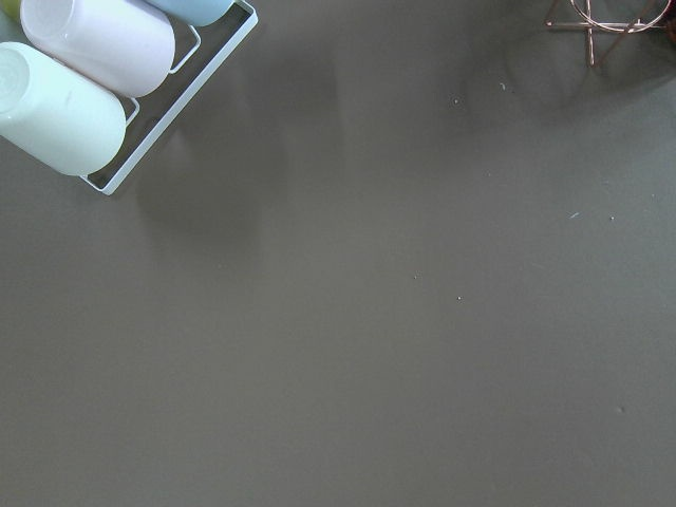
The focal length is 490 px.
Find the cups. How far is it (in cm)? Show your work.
Location: (63, 106)
Edges: (27, 152), (74, 71)
Span in the image = √((74 - 27)² + (152 - 71)²) = 94 px
Actual span ≈ 6.6 cm
Depth = focal length · actual span / span in the image = 490 · 6.6 / 94 = 34.4 cm
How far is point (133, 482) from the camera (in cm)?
42.4
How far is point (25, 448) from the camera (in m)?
0.434
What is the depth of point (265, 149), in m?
0.463
